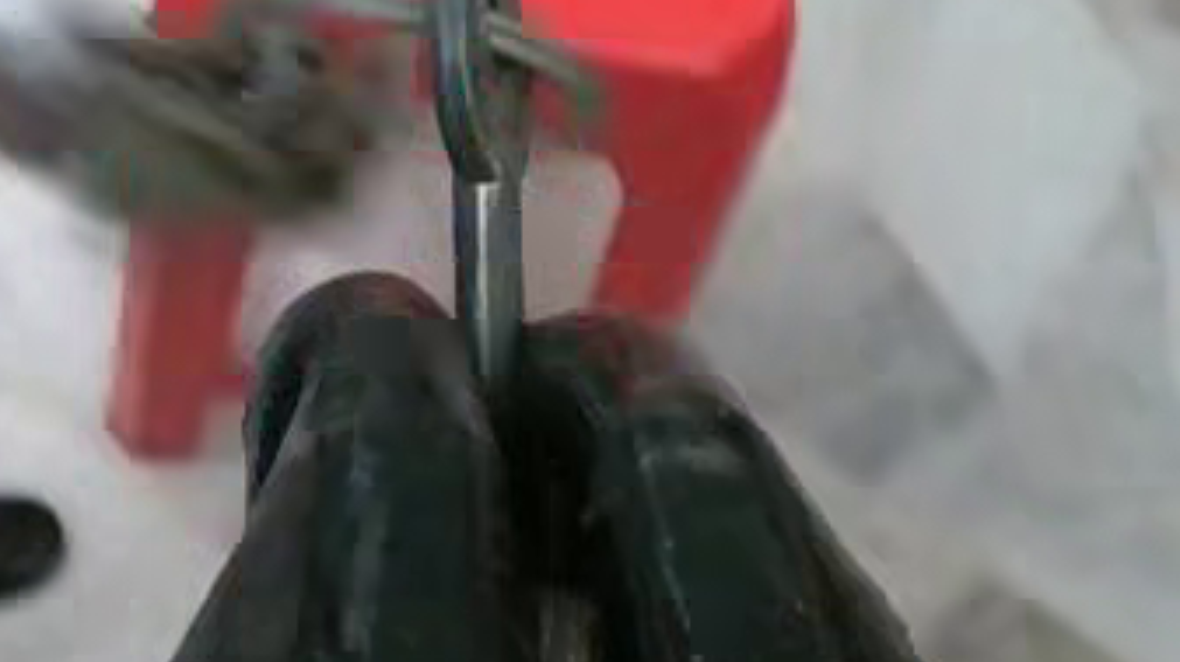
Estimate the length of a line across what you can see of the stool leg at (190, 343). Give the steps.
Real size ≈ 6.4 cm
Opposite edges: (119, 336), (234, 348)
Apparent size = √((234 - 119)² + (348 - 336)²) = 116 px
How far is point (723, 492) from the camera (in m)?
0.067
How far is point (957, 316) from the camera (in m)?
1.009
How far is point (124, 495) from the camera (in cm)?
86.9
